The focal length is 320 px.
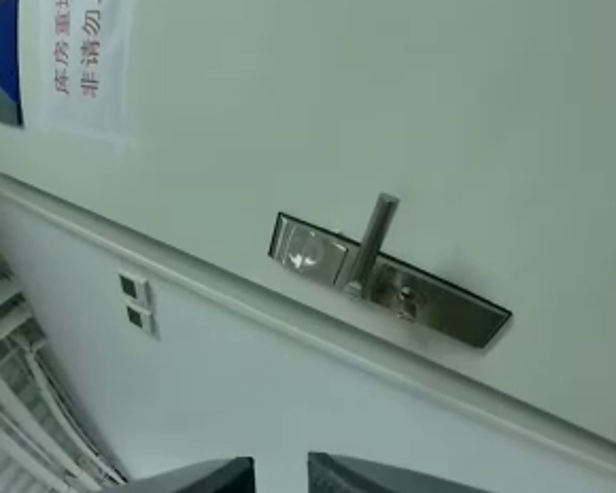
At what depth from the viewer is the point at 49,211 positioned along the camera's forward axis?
767mm

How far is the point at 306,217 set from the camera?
49.5 cm

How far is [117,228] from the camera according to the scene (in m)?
0.713

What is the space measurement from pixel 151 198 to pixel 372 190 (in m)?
0.409

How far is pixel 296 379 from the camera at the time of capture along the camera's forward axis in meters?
0.712

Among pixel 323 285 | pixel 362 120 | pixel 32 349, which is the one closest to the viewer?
pixel 362 120

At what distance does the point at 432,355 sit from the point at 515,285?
19.0 cm

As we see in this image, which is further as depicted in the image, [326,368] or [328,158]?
[326,368]

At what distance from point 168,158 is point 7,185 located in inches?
30.51

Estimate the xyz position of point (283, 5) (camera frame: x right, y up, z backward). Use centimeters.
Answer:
(-2.5, 30.3, -36.7)

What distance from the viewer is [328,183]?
18.22 inches

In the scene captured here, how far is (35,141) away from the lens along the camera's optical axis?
63.1 centimetres

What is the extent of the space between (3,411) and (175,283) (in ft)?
5.345

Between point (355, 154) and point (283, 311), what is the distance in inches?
13.62

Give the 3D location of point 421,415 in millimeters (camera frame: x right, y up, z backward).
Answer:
(260, -366, -636)

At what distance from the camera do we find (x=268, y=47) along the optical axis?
0.400m

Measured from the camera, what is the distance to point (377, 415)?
0.678 m

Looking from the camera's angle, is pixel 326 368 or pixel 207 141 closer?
pixel 207 141

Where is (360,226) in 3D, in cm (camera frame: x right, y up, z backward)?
(7.6, 3.0, -47.4)

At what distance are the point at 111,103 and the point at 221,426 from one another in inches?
38.25

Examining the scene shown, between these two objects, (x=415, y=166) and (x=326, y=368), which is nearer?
(x=415, y=166)

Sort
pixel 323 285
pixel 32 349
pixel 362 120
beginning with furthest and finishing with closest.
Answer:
pixel 32 349
pixel 323 285
pixel 362 120

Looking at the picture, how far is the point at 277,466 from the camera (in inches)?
37.64
